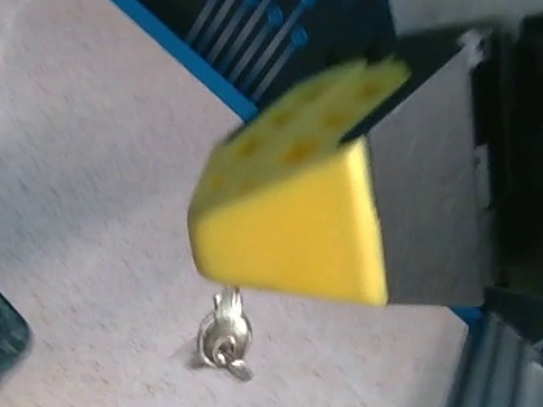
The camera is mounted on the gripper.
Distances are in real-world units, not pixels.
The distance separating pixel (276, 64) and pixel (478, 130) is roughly 23.3 inches.
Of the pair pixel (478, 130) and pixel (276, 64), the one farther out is pixel (276, 64).
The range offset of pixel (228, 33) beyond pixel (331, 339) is 8.9 inches.
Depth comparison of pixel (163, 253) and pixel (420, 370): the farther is pixel (420, 370).
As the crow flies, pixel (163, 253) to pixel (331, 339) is 6.3 inches.
